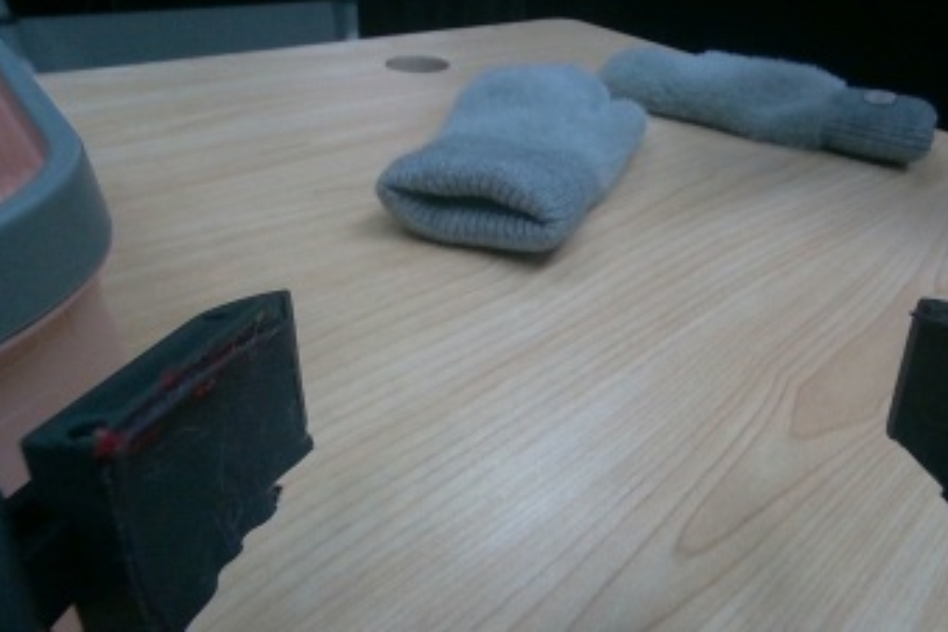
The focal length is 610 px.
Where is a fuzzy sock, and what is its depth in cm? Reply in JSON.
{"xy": [776, 102], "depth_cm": 39.2}
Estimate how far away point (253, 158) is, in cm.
31.4
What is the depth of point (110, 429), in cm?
5.4
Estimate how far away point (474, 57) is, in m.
0.505
